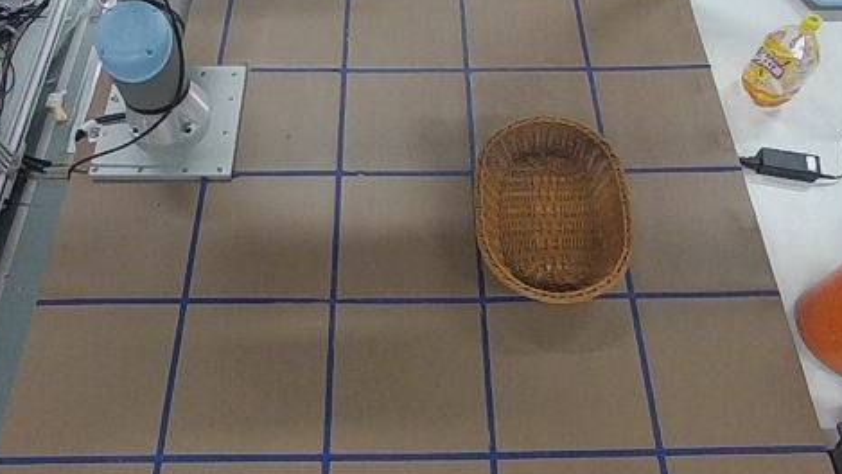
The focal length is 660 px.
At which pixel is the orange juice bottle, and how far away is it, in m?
(785, 61), 1.261 m
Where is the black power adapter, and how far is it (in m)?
(787, 164), 1.253 m
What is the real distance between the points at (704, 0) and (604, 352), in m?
0.92
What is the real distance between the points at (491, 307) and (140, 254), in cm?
59.0
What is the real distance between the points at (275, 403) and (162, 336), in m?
0.21
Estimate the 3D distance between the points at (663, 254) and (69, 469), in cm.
96.8
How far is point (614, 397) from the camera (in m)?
0.98
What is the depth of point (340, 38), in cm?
134.0
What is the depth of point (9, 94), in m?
2.11
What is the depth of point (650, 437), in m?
0.95
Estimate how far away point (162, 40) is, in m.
1.03
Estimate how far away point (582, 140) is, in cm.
114.7
